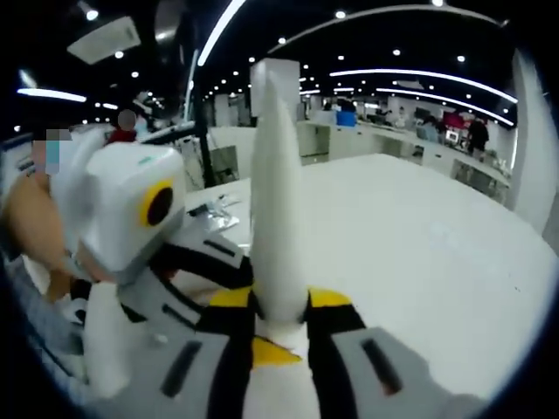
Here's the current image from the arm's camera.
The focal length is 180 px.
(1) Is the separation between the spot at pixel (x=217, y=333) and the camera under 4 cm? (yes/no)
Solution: No
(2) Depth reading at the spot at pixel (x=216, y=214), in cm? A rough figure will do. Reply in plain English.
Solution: That's 36 cm.
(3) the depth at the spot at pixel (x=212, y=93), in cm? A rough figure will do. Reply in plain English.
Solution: Around 407 cm.
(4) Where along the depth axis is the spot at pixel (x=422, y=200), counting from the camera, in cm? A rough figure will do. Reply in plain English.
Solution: I'd estimate 40 cm.
